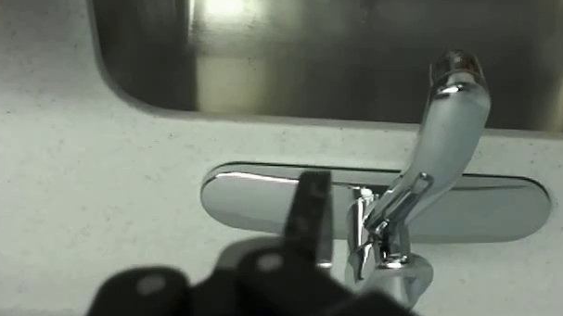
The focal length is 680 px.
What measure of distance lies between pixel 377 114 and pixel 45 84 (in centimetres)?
22.8

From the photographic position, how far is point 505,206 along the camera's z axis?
19.18 inches

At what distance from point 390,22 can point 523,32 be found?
0.116 meters

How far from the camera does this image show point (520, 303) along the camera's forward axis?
568 mm

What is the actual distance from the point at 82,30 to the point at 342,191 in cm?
20.1

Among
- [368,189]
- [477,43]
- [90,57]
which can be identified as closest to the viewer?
[90,57]

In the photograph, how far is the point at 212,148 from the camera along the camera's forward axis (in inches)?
19.11

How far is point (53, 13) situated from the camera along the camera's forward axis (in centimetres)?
42.7

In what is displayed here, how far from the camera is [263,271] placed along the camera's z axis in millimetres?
116

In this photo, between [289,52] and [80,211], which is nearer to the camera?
[80,211]

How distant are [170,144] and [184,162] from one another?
0.059ft

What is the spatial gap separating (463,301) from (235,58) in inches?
11.09

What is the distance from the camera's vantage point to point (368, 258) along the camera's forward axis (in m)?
0.441

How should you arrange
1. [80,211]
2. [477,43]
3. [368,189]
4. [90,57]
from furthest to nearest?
1. [477,43]
2. [80,211]
3. [368,189]
4. [90,57]

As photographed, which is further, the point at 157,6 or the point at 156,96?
the point at 157,6

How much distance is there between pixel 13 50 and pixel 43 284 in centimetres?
22.1

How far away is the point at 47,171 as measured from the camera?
0.509 m

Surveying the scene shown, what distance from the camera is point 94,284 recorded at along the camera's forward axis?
1.916 feet

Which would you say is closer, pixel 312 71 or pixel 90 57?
pixel 90 57

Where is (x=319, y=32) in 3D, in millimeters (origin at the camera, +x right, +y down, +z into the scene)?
(33, -108, 579)

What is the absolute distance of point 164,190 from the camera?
0.513m

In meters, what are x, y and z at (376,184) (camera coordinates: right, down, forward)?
(0.068, 0.019, 0.486)

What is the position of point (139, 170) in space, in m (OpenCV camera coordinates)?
(-0.099, 0.008, 0.503)
